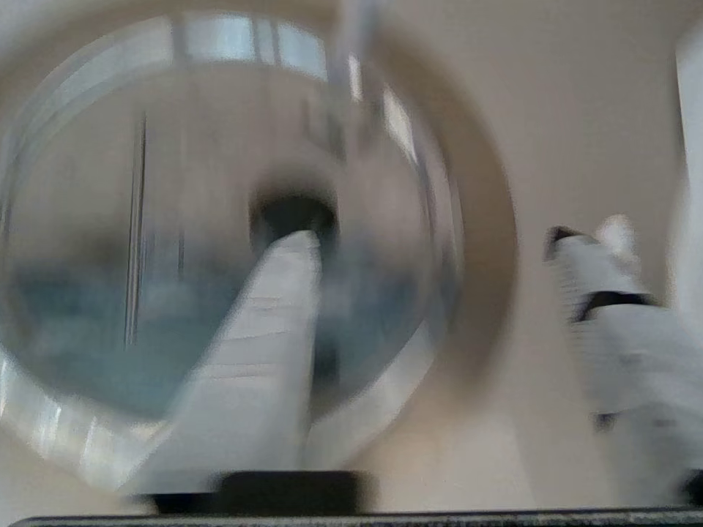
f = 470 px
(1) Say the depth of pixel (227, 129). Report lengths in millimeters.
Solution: approximately 272 mm
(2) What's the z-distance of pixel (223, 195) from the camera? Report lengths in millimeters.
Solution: approximately 264 mm
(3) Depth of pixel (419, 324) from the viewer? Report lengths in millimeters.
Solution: approximately 255 mm
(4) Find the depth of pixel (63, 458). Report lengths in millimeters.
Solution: approximately 240 mm
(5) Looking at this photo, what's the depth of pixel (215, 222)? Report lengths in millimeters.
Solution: approximately 261 mm
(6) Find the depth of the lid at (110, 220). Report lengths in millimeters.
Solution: approximately 258 mm
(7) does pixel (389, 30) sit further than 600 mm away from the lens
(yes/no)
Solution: no
